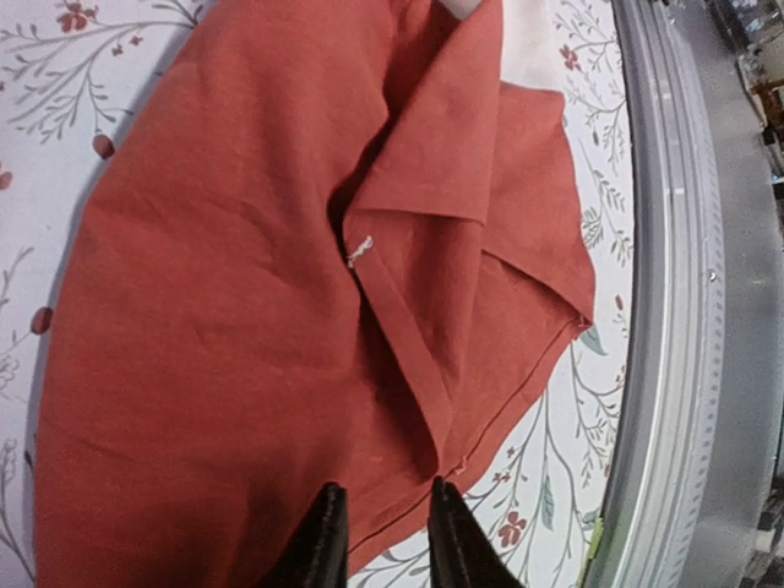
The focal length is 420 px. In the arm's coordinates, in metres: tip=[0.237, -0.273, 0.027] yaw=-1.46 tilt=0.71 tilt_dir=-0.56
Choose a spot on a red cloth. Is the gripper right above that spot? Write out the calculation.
Red cloth: pixel (233, 370)
Where the gripper would land: (350, 470)
Offset right in the image: about -0.033 m
Offset up in the image: about 0.031 m
Image right, in the arm's axes = (cos(yaw), sin(yaw)) = (cos(-1.46), sin(-1.46)) = (0.111, -0.994)
Image up, in the arm's axes = (-sin(yaw), cos(yaw)) = (0.994, 0.111)
Move = offset right * image right + offset up * image up = -0.033 * (0.111, -0.994) + 0.031 * (0.994, 0.111) = (0.027, 0.036) m
Target = tip + move = (0.237, -0.273) + (0.027, 0.036) = (0.264, -0.237) m
Distance to move = sqrt(0.027^2 + 0.036^2) = 0.045 m
Lined up (within 0.02 m)? 0.045 >= 0.02, so no
